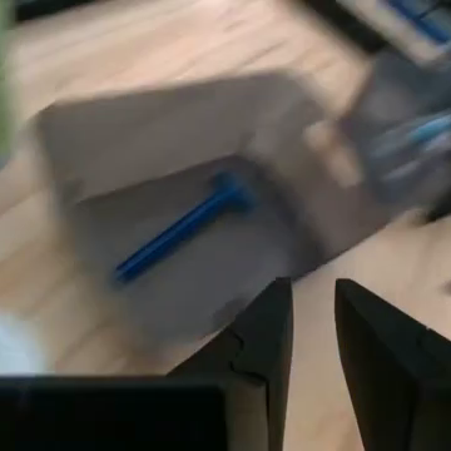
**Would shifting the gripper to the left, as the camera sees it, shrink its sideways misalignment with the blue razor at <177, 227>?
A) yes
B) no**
A) yes

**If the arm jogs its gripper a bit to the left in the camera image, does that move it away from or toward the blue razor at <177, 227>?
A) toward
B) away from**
A) toward

